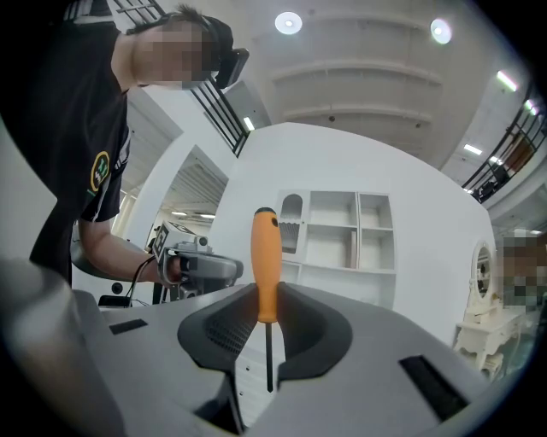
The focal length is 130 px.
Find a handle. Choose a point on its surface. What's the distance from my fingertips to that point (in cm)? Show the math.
Where the fingertips would meet: pixel (265, 280), depth ≈ 10.7 cm
Handle: pixel (267, 261), depth ≈ 10.5 cm
Ahead = object depth − fingertip depth = 10.5 − 10.7 = -0.2 cm
Right of the fingertips ≈ 0.2 cm
Down from the fingertips ≈ -1.8 cm
Distance = √(ahead² + right² + down²) = √((-0.2)² + 0.2² + (-1.8)²) = 1.8 cm
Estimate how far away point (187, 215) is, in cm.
465.7
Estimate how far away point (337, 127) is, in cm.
359.3
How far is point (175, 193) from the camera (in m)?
3.317
